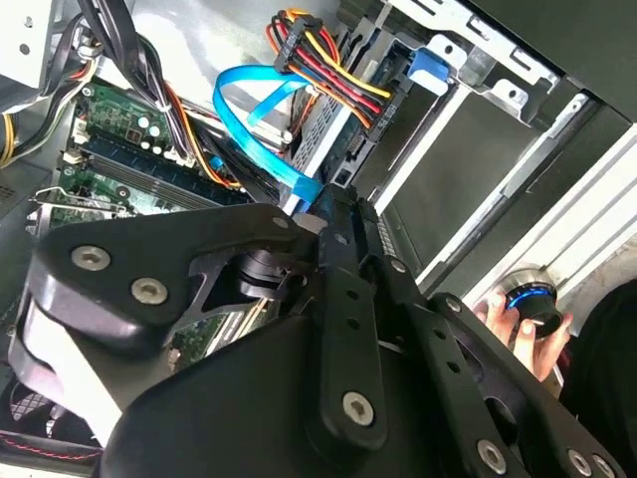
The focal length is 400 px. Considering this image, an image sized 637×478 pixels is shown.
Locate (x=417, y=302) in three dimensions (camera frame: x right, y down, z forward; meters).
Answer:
(0.029, 0.019, 0.113)

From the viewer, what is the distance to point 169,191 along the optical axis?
0.320 m

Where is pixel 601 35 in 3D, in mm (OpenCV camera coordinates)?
(104, -73, 142)

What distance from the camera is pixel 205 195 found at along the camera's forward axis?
315 millimetres

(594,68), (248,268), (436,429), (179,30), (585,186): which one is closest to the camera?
(436,429)

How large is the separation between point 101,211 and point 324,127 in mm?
232

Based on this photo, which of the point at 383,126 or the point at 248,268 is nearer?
the point at 248,268

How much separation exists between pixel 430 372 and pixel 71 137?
30.9 centimetres

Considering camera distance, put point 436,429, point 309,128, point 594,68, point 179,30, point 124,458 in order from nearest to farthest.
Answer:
point 124,458 < point 436,429 < point 594,68 < point 309,128 < point 179,30

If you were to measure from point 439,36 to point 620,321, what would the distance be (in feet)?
1.986

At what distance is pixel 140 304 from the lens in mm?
67

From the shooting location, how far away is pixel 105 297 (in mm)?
64

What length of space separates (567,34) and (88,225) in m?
0.165

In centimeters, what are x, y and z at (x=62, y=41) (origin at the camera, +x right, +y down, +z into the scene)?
(-13.5, -10.4, 20.8)

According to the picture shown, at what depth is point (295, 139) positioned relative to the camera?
0.250m

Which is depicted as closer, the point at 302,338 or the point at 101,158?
the point at 302,338

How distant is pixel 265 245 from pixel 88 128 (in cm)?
27.1

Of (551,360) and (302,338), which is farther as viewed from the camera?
(551,360)

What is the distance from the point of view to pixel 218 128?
0.888 feet

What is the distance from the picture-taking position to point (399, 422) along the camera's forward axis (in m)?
0.073

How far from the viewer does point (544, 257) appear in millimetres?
434

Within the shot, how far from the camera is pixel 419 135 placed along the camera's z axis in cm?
18.1

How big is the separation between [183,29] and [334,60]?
17.7 cm
